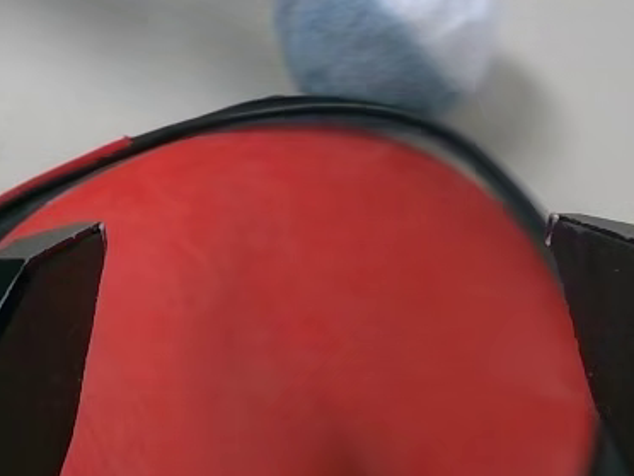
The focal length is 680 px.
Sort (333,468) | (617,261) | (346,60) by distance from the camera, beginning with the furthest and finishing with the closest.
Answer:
(346,60), (333,468), (617,261)

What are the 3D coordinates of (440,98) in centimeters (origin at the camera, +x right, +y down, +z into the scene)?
(4.1, -4.7, 22.8)

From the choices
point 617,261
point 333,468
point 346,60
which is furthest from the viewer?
point 346,60

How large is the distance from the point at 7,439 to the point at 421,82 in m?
0.181

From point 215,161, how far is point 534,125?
0.361 feet

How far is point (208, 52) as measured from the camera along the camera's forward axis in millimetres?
249

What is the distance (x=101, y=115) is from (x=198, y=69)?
0.132 ft

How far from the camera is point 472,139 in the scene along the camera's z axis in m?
0.233

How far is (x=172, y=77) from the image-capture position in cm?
24.0

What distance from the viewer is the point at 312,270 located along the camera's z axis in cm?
19.6

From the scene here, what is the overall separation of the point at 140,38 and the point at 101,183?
0.074 meters

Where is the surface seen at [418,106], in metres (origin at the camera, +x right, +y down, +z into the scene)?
(0.034, -0.044, 0.231)

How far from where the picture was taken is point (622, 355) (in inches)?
3.52

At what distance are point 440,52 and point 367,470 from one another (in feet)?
0.412

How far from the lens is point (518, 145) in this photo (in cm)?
23.3

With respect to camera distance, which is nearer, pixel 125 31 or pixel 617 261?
pixel 617 261

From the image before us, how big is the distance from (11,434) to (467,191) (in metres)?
0.172

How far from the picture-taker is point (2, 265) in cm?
7.6

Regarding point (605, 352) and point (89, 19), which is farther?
point (89, 19)

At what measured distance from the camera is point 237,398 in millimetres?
176

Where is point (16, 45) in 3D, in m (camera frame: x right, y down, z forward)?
(-0.115, -0.074, 0.246)

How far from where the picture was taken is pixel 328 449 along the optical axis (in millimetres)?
172
